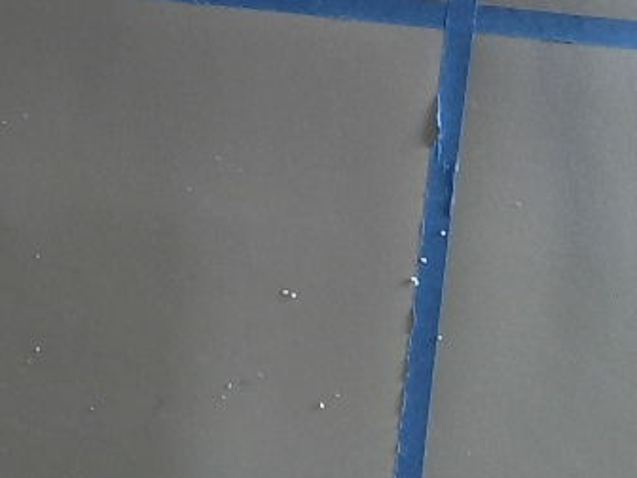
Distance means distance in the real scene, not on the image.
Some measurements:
Going straight from pixel (162, 459) to pixel (436, 78) covers 17 centimetres.
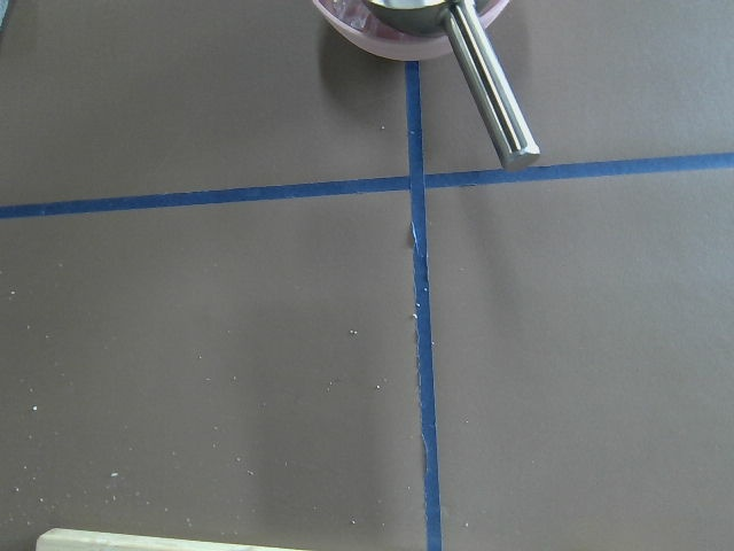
Going straight from pixel (350, 105) to pixel (227, 386) covers 22 centimetres.
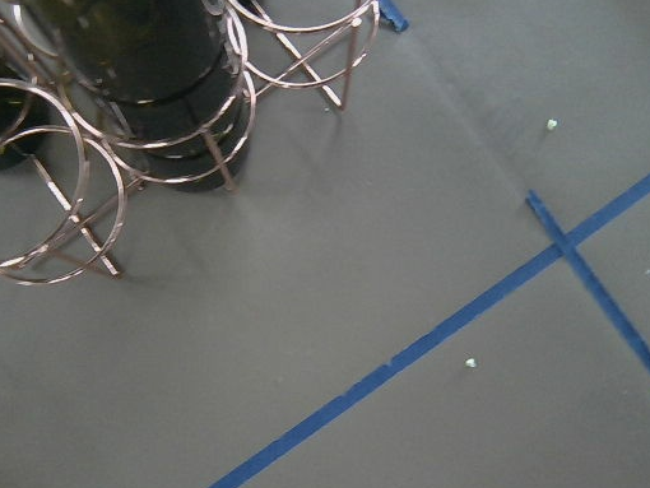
Going straight from pixel (46, 185) to pixel (464, 133) covers 27 centimetres.
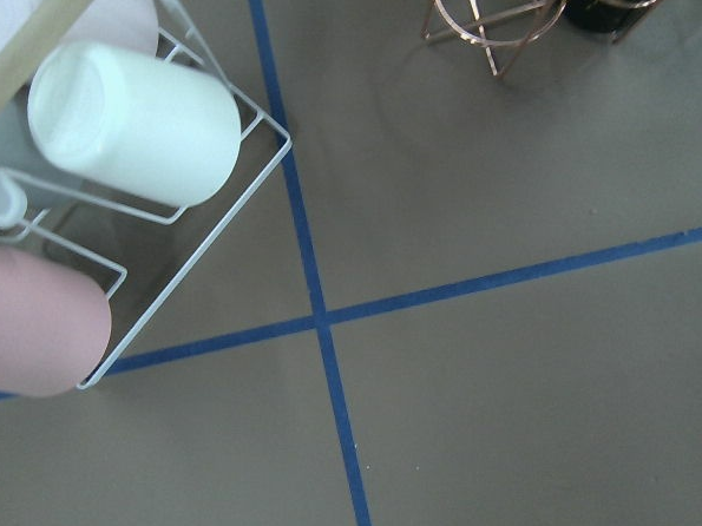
Going straight from pixel (693, 306) to pixel (67, 238) covers 45 centimetres.
